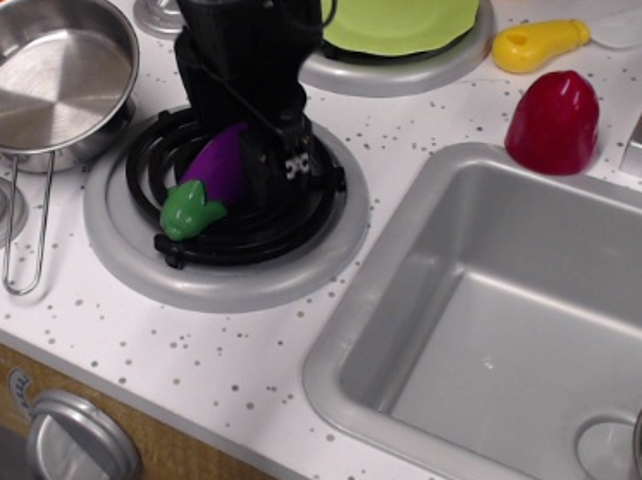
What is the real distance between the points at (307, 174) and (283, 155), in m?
0.03
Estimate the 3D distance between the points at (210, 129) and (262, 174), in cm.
7.5
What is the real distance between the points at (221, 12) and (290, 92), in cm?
4.3
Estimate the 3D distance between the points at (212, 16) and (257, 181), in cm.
7.3
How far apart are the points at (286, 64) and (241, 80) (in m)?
0.02
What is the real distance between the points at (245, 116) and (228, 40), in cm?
4.4
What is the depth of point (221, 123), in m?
0.49
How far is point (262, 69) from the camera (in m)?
0.42
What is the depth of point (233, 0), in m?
0.39
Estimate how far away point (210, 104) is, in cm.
48.4
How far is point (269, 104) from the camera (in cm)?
41.2
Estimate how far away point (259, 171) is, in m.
0.43
